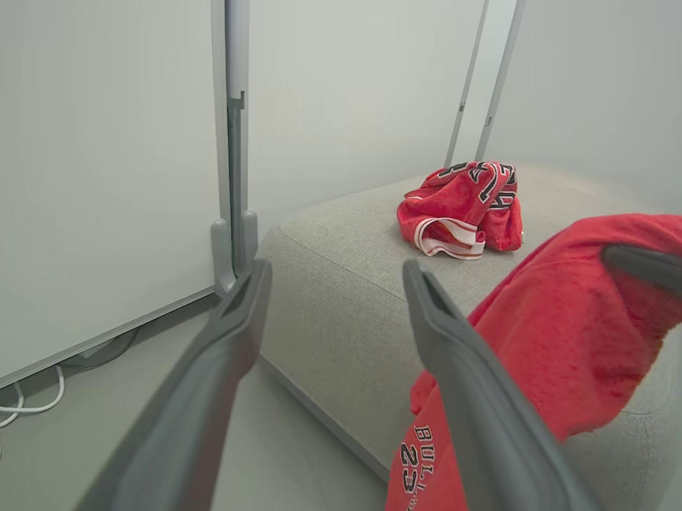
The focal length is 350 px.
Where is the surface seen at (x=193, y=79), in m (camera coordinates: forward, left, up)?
(0.591, 0.255, 0.305)

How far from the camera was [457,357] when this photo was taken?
0.065 metres

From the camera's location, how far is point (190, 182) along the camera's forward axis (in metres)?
0.665

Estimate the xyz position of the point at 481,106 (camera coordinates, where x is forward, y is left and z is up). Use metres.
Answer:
(1.348, -0.559, 0.597)

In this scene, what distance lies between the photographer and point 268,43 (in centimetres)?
66.2

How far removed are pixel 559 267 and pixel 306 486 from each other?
522 mm

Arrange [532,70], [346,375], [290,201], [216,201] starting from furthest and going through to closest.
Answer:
[532,70] > [290,201] > [216,201] > [346,375]

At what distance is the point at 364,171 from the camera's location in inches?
42.44

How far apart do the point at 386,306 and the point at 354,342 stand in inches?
2.50

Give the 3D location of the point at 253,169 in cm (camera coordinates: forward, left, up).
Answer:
(76.6, 19.2, 19.0)

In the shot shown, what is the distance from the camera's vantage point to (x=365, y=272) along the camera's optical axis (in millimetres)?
426

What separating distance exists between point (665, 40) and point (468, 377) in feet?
4.532

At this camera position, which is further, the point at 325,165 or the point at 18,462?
the point at 325,165

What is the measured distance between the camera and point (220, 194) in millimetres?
729

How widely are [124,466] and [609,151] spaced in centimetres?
141.7

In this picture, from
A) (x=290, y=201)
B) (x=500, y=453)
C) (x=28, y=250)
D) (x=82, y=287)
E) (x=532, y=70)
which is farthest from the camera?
(x=532, y=70)

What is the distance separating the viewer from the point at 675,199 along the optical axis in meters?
0.988

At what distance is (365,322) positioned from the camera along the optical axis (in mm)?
404

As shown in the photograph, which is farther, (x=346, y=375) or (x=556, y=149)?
(x=556, y=149)

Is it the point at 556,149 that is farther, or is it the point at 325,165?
the point at 556,149

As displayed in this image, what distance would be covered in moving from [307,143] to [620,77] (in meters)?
0.990

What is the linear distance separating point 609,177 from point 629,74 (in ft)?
1.030

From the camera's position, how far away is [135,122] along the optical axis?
550 mm
